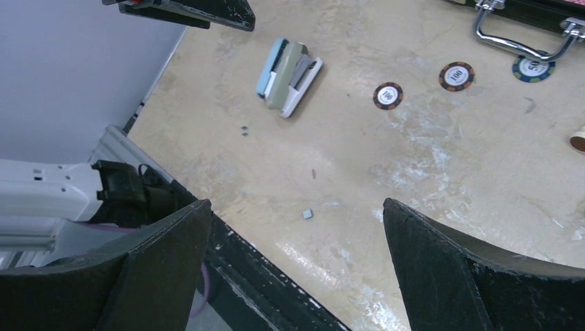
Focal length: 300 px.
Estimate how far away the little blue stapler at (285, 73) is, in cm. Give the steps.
Real size ≈ 10.1 cm
Opposite edges: (267, 104), (303, 46)
Size in pixels = sqrt((303 - 267)^2 + (104 - 46)^2) = 68 px
Distance = focal length * real size / size in pixels = 300 * 10.1 / 68 = 44.6 cm
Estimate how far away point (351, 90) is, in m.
0.438
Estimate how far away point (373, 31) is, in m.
0.443
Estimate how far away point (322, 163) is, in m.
0.432
